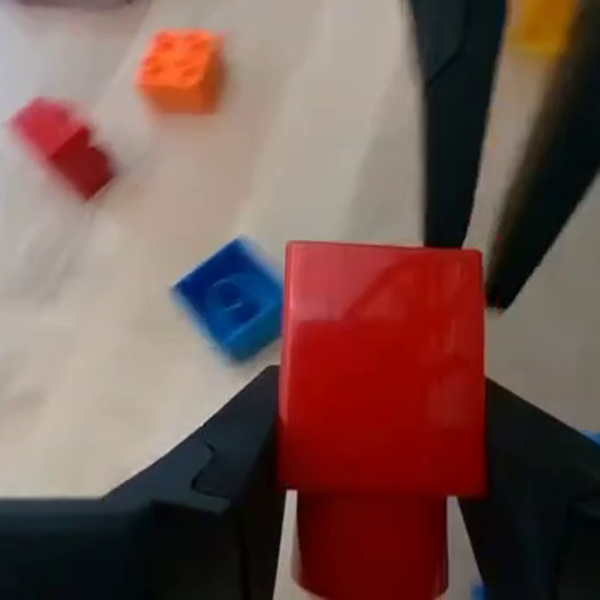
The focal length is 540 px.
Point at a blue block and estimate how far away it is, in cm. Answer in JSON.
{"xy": [227, 299], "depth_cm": 19.3}
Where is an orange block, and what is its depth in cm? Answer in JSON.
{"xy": [182, 65], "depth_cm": 24.2}
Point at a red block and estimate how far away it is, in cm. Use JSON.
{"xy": [384, 395], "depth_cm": 8.1}
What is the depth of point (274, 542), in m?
0.09
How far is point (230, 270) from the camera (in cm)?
19.7
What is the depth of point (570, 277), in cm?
19.7
